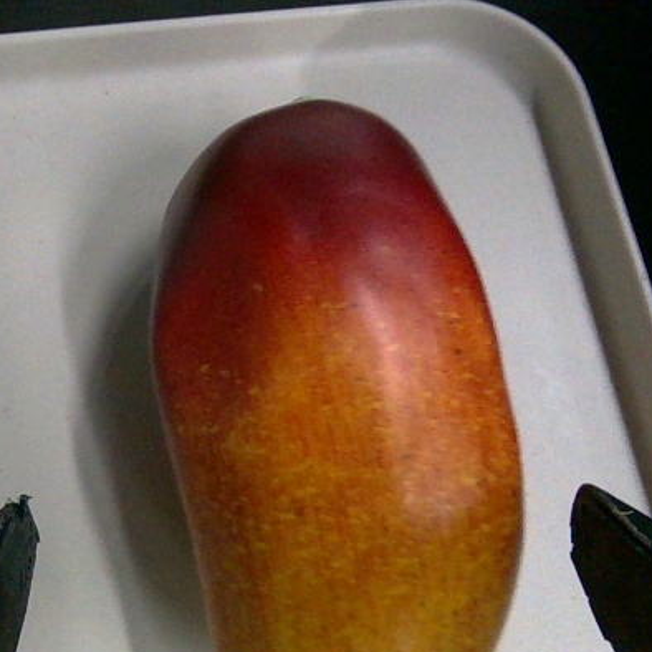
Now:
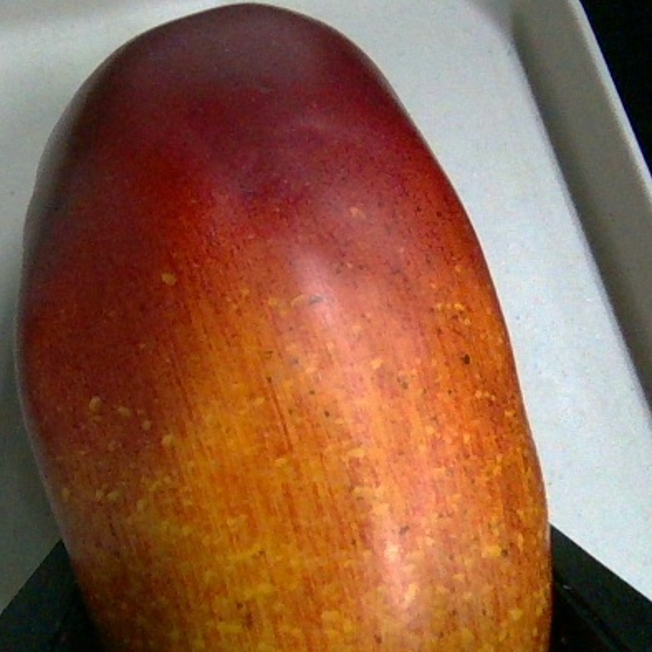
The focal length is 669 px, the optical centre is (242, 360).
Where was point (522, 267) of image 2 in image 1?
[524, 285]
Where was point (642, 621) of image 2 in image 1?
on the gripper
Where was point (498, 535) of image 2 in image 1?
moved
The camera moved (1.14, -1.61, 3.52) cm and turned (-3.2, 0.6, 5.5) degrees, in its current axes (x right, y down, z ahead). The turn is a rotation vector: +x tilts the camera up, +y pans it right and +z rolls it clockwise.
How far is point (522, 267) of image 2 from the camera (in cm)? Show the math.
Match in image 1: (524, 285)
Lens distortion: small
With the camera's turn undone = (524, 285) rotated by (3.2, -0.6, -5.5) degrees = (508, 221)
Disparity in y = 221 - 267 = -46 px
Pixels from centre = 221 - 360 = -139 px
Depth = (focal length * move down - pixels from centre * move ahead) / disparity = (669 * (-1.61) - (-139) * 3.52) / (-46) = (-1077.09 - (-489.28)) / (-46) = -587.81 / (-46) = 12.8 cm
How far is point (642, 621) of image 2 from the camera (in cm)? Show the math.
Match in image 1: it moves with the camera, so can't triangulate
Depth ≈ 7.1 cm
